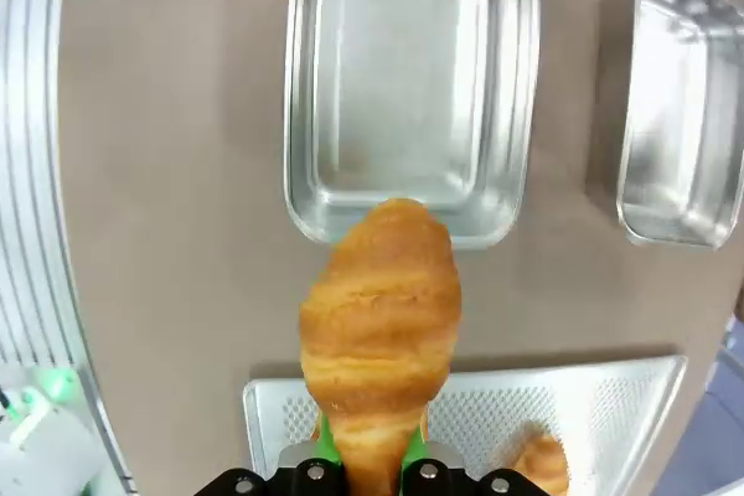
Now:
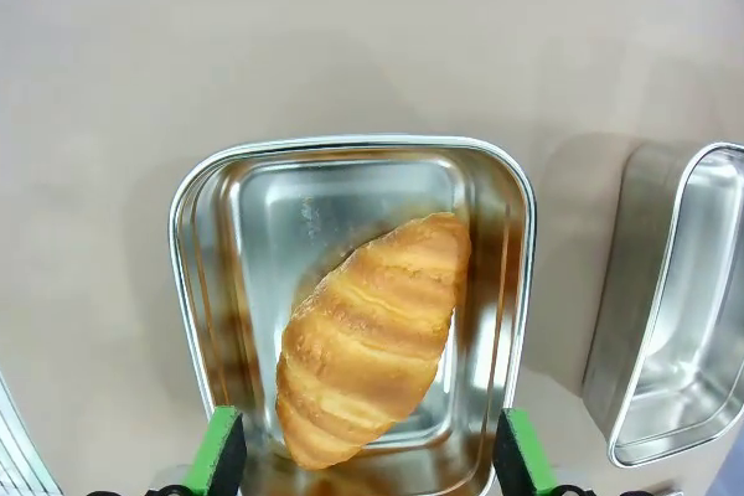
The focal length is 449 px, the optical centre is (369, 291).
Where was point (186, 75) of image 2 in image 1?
out of view
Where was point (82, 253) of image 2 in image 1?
[183, 5]
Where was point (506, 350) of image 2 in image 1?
[526, 69]
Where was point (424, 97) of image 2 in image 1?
out of view
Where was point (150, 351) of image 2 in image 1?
[221, 90]
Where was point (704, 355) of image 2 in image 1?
[691, 185]
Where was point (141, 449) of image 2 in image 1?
[181, 203]
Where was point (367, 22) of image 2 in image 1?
out of view
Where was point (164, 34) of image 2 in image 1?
out of view
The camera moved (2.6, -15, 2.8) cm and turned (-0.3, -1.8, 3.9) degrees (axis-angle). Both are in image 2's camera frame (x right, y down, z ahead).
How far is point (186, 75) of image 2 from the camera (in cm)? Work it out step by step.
In image 1: out of view, so can't triangulate
Depth by eye ≈ 16.8 cm
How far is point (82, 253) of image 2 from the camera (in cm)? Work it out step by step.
In image 1: (183, 5)
Lens distortion: too large to triangulate
Depth by eye ≈ 19.4 cm
